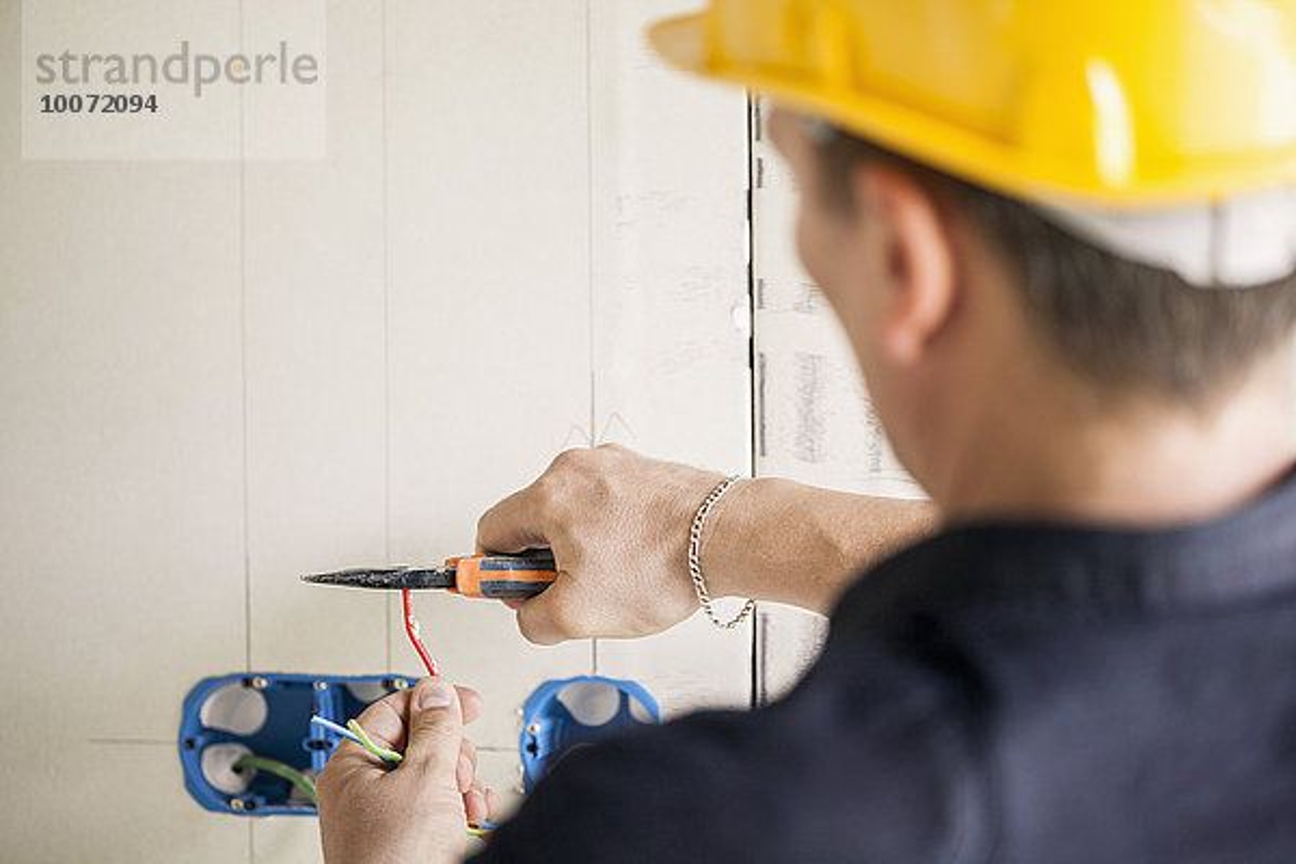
Is the blue electrical box at pixel (x=266, y=735) farther from the camera than the spot at pixel (x=433, y=731), or is it the other way around? Format: JSON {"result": "blue electrical box at pixel (x=266, y=735)"}
Is the spot at pixel (x=27, y=178) farther from the camera than the spot at pixel (x=962, y=558), or is it the other way around? Format: JSON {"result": "spot at pixel (x=27, y=178)"}
Is the spot at pixel (x=934, y=14) farther from the camera than the silver bracelet at pixel (x=698, y=558), or is it the other way around? Format: JSON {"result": "silver bracelet at pixel (x=698, y=558)"}
Could you work out the distance between the blue electrical box at pixel (x=266, y=735) and the red wire at pixel (x=415, y=633)? In cm, please. Format: JSON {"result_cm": 15}
